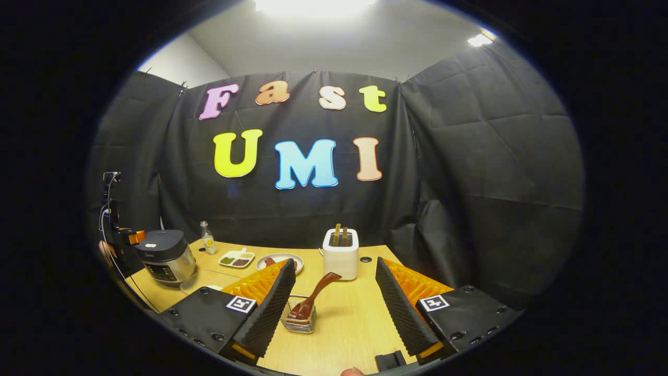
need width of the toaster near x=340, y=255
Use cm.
Looks like 12.1 cm.

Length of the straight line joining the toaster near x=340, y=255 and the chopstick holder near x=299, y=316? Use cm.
roughly 28.0 cm

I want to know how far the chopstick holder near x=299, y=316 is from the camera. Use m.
Roughly 0.257 m.

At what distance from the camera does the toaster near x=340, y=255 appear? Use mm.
Somewhere near 510 mm.

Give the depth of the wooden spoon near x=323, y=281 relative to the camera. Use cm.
About 31.2 cm.

